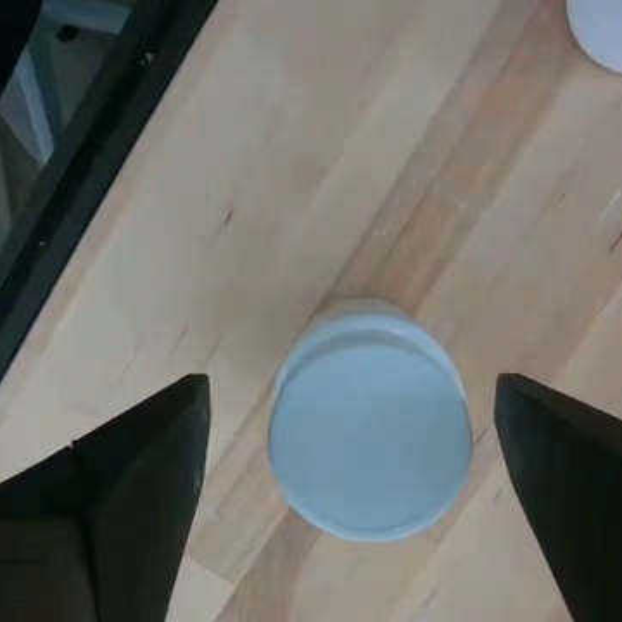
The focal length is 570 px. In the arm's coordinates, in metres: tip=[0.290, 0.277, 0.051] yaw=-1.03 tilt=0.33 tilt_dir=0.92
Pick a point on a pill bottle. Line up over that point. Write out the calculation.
Pill bottle: pixel (368, 443)
Going straight down, the gripper lands at: (366, 405)
Offset right in the picture ~ 0.001 m
Offset up in the picture ~ -0.004 m
Picture right, in the arm's axes = (cos(yaw), sin(yaw)) = (cos(-1.03), sin(-1.03)) = (0.515, -0.857)
Picture up, in the arm's axes = (-sin(yaw), cos(yaw)) = (0.857, 0.515)
Move = offset right * picture right + offset up * picture up = 0.001 * (0.515, -0.857) + (-0.004) * (0.857, 0.515) = (-0.003, -0.003) m
Target = tip + move = (0.290, 0.277) + (-0.003, -0.003) = (0.287, 0.274) m
Distance to move = sqrt((-0.003)**2 + (-0.003)**2) = 0.004 m
Lined up already (within 0.02 m)? 0.004 < 0.02, so yes
